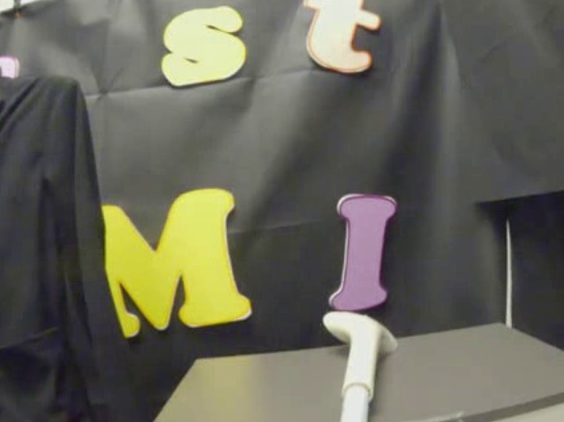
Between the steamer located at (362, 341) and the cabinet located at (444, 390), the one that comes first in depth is the cabinet.
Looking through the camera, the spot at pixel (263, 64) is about 94.6 centimetres away.
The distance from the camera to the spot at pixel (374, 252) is 94.1 centimetres.
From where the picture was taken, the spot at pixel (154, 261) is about 85.2 centimetres away.
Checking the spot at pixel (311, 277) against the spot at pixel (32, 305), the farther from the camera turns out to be the spot at pixel (311, 277).
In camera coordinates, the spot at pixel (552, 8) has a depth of 60.0 centimetres.
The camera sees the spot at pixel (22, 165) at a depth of 46.4 centimetres.
